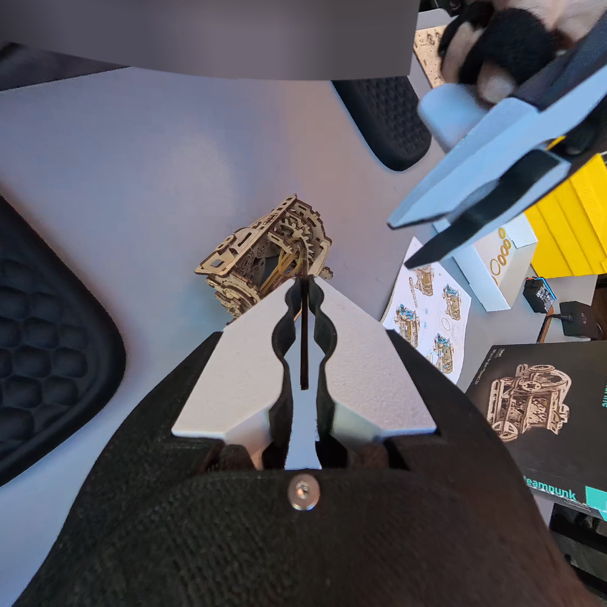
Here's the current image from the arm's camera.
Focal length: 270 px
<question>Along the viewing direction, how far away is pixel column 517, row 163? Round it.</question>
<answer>~15 cm</answer>
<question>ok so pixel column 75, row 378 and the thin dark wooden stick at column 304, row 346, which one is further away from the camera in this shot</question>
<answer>pixel column 75, row 378</answer>
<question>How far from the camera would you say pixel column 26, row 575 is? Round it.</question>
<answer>~15 cm</answer>
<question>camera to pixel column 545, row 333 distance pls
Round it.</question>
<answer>~50 cm</answer>
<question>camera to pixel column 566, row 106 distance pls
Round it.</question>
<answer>~10 cm</answer>
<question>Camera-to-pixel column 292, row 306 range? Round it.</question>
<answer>~12 cm</answer>
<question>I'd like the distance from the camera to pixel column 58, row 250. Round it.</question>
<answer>~18 cm</answer>
